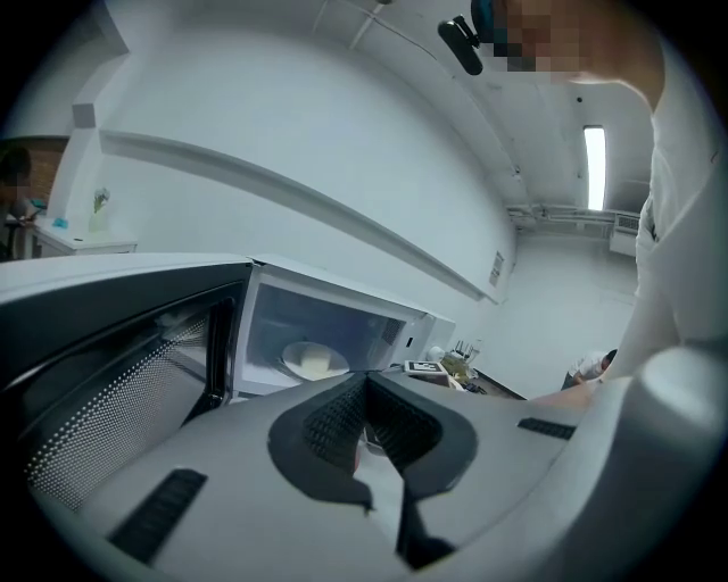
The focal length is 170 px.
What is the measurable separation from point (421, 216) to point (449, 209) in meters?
0.45

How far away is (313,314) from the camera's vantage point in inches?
21.25

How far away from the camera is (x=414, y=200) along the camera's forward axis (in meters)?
1.42

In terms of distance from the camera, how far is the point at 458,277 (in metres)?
2.06

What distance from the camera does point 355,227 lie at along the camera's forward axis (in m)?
1.39

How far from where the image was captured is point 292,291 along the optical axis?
0.25 meters

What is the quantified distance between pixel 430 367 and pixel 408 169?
163.7cm

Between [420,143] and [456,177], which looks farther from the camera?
[456,177]

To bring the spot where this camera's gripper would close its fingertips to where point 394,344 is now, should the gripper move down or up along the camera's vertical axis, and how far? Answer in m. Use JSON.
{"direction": "down", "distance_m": 0.063}

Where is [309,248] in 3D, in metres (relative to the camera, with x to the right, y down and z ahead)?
(-0.419, -0.329, 1.268)

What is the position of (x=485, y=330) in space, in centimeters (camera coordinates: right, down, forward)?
(234.1, 76.5, 289.1)

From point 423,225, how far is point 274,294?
148.0cm

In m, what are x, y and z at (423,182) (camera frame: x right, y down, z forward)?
(0.559, -1.027, 1.415)

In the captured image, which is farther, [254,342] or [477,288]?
[477,288]

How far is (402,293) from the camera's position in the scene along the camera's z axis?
5.799 ft

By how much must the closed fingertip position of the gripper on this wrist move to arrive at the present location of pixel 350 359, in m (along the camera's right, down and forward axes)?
(-0.047, 0.145, 0.363)

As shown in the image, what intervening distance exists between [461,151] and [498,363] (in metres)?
3.41

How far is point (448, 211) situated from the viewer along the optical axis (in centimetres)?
164.0

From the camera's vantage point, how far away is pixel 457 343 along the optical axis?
8.307 feet

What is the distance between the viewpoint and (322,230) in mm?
1273

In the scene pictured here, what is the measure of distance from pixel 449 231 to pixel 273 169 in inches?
67.95

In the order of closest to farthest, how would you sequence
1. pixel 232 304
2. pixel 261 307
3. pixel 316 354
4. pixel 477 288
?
pixel 232 304, pixel 316 354, pixel 261 307, pixel 477 288

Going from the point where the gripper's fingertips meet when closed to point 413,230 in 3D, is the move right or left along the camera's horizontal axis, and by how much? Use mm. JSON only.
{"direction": "right", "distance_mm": 438}

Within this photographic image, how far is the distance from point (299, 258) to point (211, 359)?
3.868 ft

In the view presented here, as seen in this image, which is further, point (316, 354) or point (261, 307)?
point (261, 307)

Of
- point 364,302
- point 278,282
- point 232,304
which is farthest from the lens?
point 364,302

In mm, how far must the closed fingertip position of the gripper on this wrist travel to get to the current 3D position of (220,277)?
162
